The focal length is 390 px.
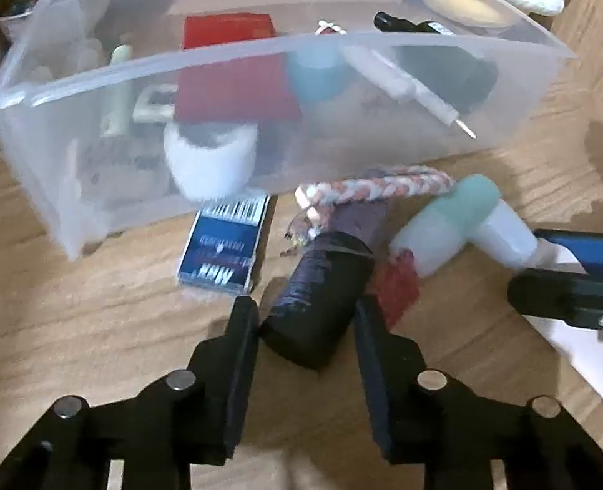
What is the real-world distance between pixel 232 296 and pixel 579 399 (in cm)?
15.8

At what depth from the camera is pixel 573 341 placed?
0.416ft

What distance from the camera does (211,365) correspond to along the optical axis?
9.0cm

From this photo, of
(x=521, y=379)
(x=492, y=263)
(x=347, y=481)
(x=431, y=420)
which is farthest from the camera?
(x=492, y=263)

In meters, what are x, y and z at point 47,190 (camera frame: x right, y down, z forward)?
(-0.086, -0.016, 0.108)

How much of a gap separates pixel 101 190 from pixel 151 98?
43mm

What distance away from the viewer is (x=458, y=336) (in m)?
0.143

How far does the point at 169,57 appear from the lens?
9.2 centimetres

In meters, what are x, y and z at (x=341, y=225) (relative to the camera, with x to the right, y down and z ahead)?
(0.015, -0.007, 0.142)

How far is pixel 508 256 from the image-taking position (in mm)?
128

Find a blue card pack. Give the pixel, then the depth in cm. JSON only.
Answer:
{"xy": [224, 248], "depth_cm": 14.7}

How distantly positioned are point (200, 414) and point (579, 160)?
281 millimetres

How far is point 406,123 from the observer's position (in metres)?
0.156

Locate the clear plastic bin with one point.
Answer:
(77, 208)

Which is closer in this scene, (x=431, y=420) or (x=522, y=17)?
(x=431, y=420)

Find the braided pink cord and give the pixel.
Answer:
(371, 189)

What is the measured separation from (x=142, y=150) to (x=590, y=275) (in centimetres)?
15.7

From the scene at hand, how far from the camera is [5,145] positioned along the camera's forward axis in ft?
0.279

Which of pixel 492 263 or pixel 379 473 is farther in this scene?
pixel 492 263

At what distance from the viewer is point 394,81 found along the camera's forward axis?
0.428 feet

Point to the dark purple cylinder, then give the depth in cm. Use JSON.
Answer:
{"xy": [318, 308], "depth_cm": 12.1}
